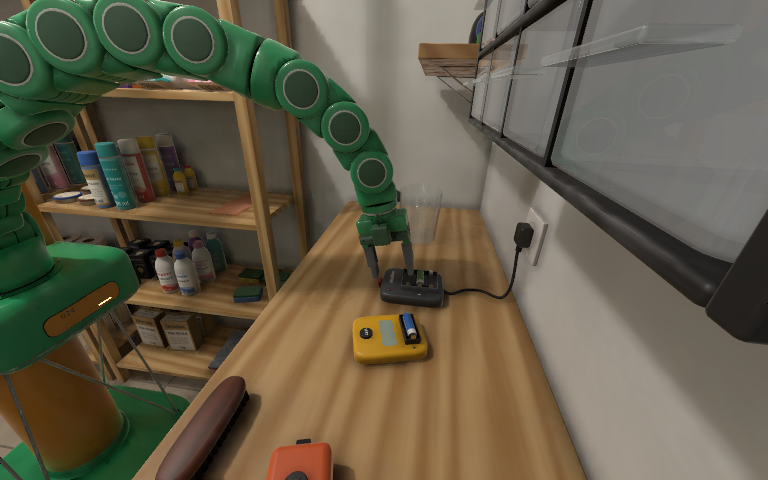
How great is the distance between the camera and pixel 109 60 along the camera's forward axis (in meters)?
0.414

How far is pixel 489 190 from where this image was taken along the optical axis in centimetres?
98.8

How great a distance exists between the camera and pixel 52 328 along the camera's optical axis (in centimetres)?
60.5

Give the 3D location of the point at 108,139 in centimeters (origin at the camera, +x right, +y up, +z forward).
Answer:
(-110.8, 40.4, 121.0)

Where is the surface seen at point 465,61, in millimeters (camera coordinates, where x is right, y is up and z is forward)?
(130, 284, 478)

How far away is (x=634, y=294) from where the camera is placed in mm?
295

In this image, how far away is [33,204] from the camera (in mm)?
713

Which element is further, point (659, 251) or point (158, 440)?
point (158, 440)

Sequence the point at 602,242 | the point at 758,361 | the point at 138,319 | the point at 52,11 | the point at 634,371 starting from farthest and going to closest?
1. the point at 138,319
2. the point at 52,11
3. the point at 602,242
4. the point at 634,371
5. the point at 758,361

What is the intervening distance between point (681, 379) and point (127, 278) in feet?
3.360

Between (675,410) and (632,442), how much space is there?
0.068m

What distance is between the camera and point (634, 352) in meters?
0.288

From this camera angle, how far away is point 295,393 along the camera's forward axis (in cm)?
42.3

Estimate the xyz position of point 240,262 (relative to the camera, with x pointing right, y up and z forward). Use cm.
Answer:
(-66.1, -10.4, 138.6)

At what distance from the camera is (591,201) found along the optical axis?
0.304 ft

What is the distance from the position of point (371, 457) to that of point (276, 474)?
11.0 cm

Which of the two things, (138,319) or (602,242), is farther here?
(138,319)

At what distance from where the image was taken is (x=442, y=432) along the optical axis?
0.380m

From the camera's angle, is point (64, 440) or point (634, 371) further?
point (64, 440)

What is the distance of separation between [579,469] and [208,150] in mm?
1369

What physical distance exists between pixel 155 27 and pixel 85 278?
0.574m

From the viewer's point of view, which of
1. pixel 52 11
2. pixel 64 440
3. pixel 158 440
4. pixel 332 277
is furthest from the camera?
pixel 158 440

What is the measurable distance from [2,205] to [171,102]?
2.359 ft
